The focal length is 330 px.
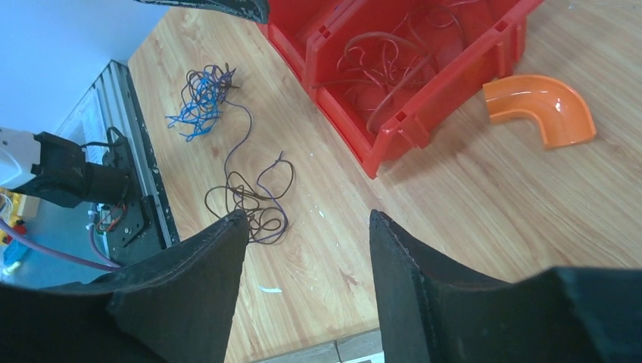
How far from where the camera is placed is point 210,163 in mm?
464

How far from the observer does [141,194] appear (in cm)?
52.5

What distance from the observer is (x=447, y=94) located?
0.857ft

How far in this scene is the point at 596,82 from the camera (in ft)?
0.825

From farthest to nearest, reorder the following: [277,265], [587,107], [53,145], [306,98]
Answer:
[53,145] → [306,98] → [277,265] → [587,107]

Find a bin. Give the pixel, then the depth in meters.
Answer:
[364, 142], 0.295 meters

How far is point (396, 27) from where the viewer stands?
0.320 metres

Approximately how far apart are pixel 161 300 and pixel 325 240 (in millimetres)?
282

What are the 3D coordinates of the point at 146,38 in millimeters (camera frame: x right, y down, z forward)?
(-336, -278, 632)

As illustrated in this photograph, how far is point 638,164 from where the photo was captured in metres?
0.230

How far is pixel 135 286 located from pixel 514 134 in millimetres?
298

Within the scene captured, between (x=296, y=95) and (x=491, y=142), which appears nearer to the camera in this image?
(x=491, y=142)

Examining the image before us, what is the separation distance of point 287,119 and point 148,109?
1.042 feet

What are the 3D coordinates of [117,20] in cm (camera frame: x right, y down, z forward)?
(-38.8, -30.9, 62.4)

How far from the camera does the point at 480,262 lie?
0.879ft

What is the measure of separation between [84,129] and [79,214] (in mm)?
189

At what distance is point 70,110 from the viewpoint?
72.8 cm
